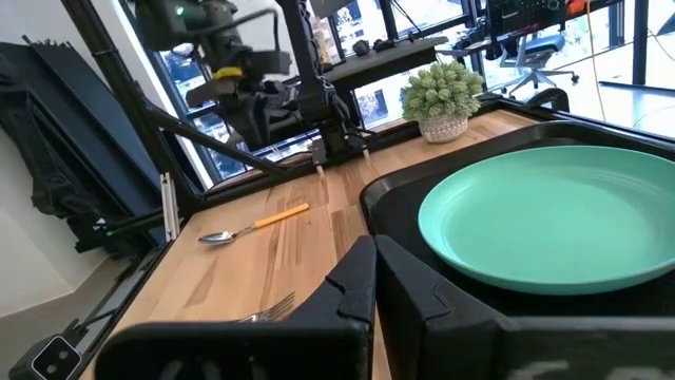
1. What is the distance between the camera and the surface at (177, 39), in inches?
Close to 16.1 inches.
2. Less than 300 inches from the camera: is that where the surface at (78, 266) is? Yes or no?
Yes.
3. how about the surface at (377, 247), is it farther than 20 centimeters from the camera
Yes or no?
No.
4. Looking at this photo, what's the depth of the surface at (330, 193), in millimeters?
Maybe 636 millimeters.
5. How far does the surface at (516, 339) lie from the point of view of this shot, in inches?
I'd say 1.4 inches.
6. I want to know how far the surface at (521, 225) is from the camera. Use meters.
Roughly 0.369 meters from the viewpoint.
